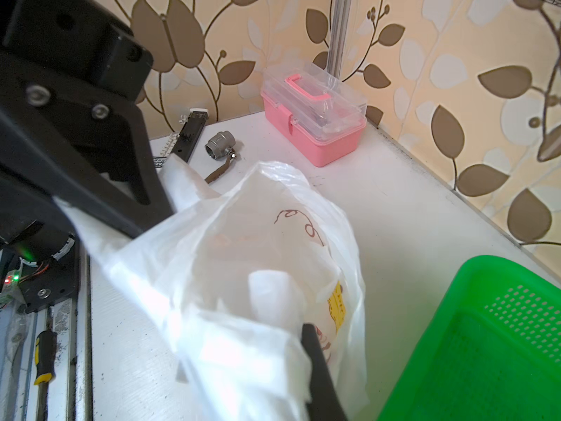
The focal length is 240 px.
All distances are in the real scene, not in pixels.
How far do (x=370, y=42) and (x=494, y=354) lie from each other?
62.8 cm

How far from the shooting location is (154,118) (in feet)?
2.16

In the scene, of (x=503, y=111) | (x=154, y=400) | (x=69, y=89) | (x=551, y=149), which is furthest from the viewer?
(x=503, y=111)

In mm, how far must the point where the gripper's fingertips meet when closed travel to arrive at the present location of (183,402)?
300

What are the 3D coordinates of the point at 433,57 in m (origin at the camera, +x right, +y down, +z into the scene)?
(0.311, -0.289, 0.449)

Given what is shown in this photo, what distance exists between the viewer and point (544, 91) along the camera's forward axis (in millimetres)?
336

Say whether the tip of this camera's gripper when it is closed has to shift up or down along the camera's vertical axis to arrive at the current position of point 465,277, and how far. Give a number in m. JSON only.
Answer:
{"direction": "down", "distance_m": 0.034}

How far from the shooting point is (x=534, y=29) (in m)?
0.32

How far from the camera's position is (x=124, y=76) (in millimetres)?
131

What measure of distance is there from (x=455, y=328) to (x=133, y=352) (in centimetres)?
46.8

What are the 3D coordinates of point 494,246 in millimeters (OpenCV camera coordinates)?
(421, 66, 433)

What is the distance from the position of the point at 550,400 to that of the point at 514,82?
1.448 ft

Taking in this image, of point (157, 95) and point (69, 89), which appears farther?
point (157, 95)

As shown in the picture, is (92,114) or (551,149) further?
(551,149)

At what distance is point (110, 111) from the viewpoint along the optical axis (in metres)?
0.12

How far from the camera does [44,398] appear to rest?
0.31 m

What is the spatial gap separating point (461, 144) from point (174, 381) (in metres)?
0.63

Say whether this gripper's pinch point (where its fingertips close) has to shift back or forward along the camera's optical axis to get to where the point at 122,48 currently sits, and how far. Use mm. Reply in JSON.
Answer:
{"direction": "forward", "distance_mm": 28}

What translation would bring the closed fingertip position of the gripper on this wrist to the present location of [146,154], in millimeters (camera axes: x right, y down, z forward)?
(-73, -74, 24)

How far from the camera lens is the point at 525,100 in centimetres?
35.9

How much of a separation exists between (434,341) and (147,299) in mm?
298

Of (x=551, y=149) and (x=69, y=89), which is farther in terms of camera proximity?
(x=551, y=149)

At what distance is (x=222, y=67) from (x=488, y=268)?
0.71 metres

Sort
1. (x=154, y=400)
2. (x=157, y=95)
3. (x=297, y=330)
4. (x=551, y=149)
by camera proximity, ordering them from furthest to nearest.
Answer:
1. (x=157, y=95)
2. (x=551, y=149)
3. (x=154, y=400)
4. (x=297, y=330)

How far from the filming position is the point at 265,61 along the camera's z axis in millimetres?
682

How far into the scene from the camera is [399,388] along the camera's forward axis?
0.23 metres

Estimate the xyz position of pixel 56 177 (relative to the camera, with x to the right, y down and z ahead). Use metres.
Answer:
(-0.077, -0.011, 0.088)
